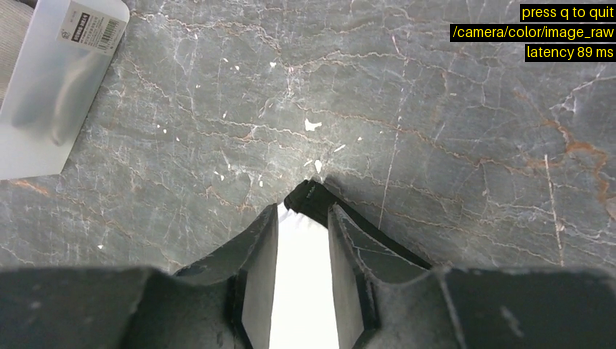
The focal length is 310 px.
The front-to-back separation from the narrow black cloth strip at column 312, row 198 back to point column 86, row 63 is 4.1 cm.
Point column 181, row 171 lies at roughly 23.4 cm from the camera.
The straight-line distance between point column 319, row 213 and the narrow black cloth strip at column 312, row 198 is 1.0 cm.
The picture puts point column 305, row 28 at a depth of 18.6 cm.
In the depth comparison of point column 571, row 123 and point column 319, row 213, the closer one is point column 571, row 123.
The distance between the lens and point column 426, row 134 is 16.8 cm.
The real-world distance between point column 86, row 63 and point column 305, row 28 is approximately 17.2 cm.
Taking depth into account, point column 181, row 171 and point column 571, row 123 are 23.5 cm apart.
